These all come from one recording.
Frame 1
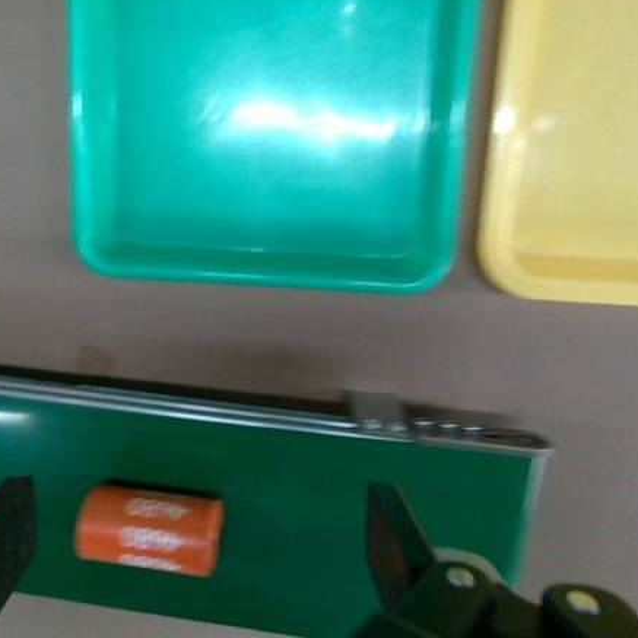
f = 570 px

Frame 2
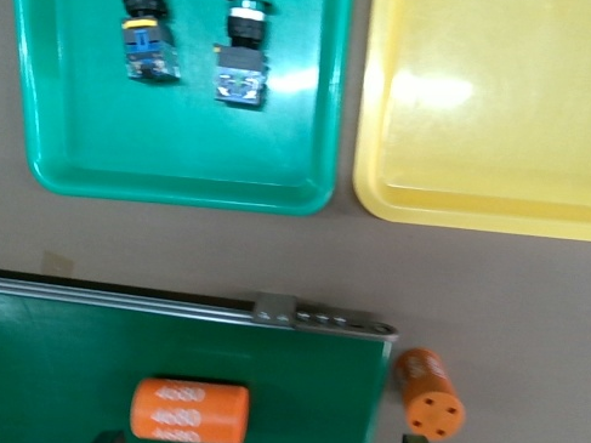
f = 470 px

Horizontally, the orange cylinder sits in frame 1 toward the left.
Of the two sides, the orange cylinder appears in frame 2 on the left.
